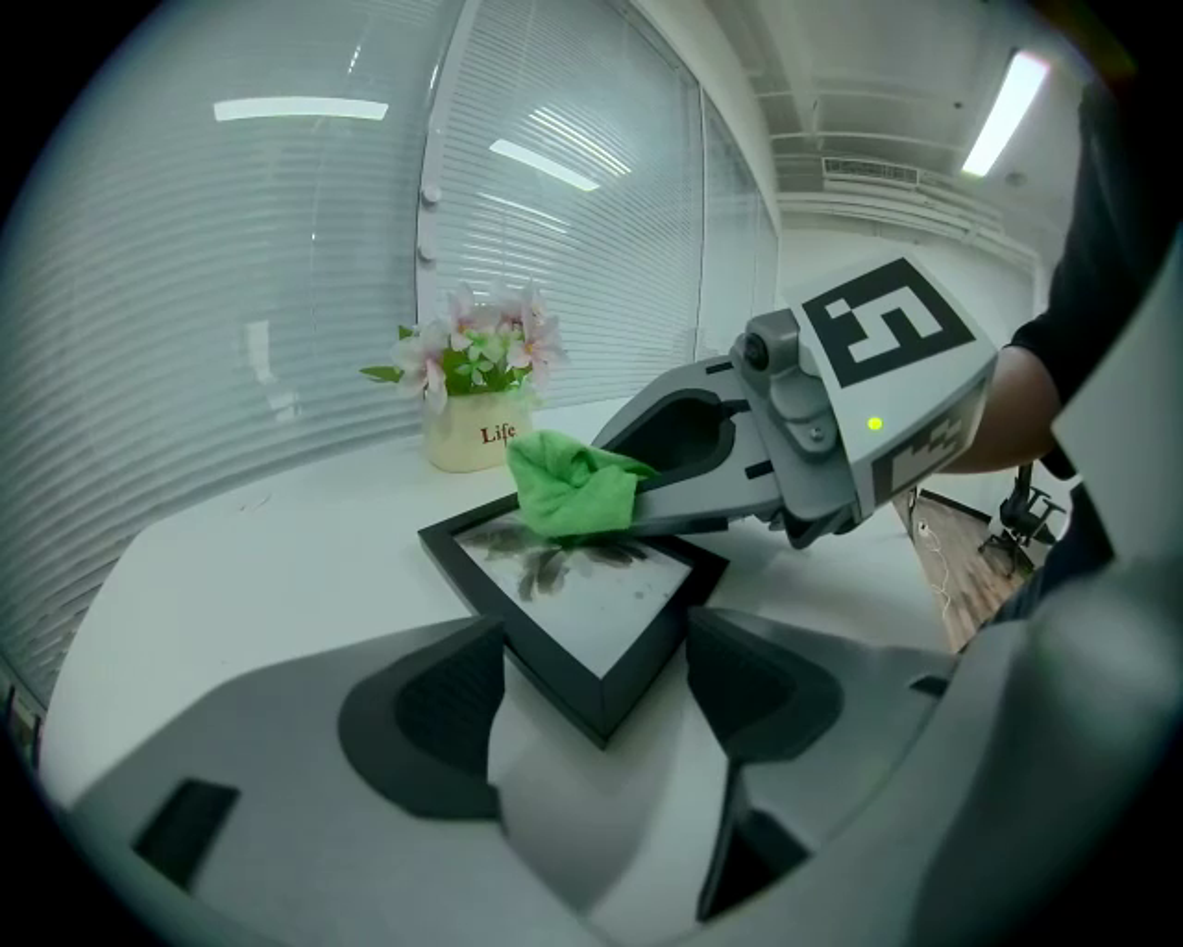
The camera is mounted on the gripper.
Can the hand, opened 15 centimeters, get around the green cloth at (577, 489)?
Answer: yes
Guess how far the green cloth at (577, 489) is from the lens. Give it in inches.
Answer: 5.4 inches
